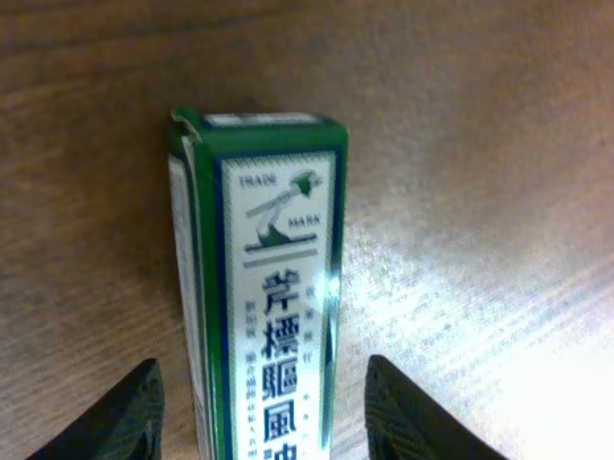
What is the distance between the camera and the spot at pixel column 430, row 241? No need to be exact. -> approximately 6 inches
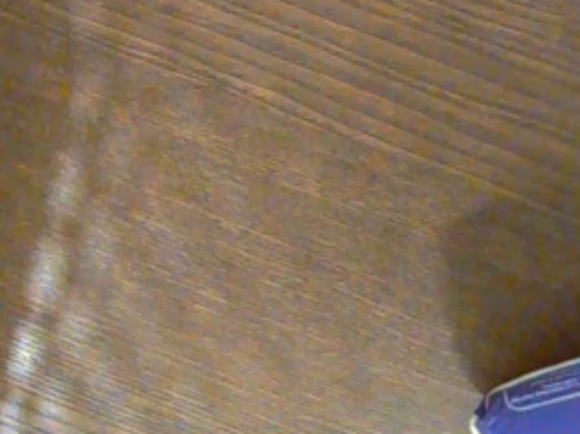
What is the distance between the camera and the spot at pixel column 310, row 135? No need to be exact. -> approximately 10 inches
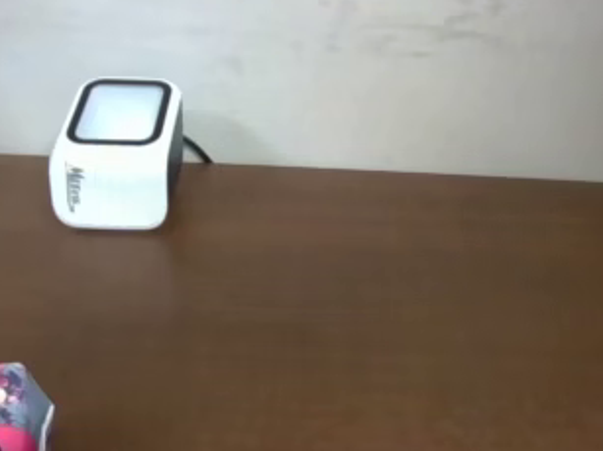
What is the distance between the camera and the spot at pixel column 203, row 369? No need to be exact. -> approximately 14 inches
